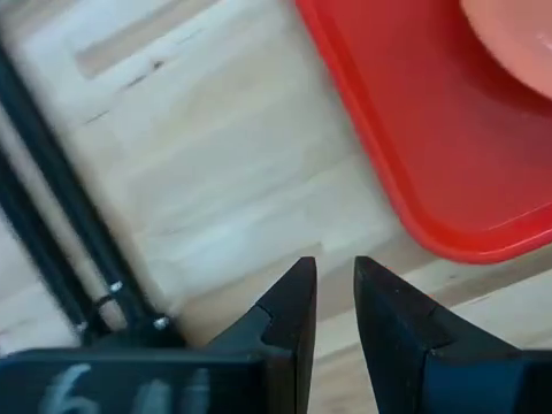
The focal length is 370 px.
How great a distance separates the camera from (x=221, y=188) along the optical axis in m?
0.326

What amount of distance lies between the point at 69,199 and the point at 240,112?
172 millimetres

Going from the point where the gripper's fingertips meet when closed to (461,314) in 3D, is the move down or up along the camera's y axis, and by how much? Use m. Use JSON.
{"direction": "down", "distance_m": 0.073}

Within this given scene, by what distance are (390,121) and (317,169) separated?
6.9 cm

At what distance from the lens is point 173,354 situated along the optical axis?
0.036 metres

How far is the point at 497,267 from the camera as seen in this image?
29.4 cm

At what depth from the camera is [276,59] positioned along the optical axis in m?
0.296

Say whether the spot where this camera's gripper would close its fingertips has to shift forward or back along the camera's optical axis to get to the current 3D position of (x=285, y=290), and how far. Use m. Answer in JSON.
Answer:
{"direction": "back", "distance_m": 0.027}

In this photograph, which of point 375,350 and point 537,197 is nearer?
point 375,350

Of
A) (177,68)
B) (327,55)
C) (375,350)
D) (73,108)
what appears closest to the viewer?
(375,350)

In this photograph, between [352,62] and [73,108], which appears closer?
[352,62]

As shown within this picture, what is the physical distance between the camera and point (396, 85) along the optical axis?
0.923 feet

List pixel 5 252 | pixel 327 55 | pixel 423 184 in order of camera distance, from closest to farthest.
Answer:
pixel 327 55 < pixel 423 184 < pixel 5 252

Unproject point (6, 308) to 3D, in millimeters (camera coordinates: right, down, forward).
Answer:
(-268, 102, 389)

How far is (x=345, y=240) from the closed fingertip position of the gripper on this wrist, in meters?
0.210

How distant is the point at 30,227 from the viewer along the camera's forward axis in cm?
34.9

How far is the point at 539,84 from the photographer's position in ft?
0.758

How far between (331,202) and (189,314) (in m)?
0.171

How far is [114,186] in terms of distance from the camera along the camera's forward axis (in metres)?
0.345

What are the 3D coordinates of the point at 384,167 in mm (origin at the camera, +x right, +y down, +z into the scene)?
(82, -30, 275)

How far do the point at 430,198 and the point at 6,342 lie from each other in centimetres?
43.8

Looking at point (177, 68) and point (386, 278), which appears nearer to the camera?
point (386, 278)

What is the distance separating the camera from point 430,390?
57 mm

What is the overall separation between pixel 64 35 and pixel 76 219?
0.513 feet

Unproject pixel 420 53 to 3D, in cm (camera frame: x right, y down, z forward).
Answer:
(10.9, -11.6, 27.4)

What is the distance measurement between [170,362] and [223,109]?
29.5 centimetres

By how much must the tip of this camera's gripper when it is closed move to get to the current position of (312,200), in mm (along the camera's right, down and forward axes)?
(12, -25, 204)
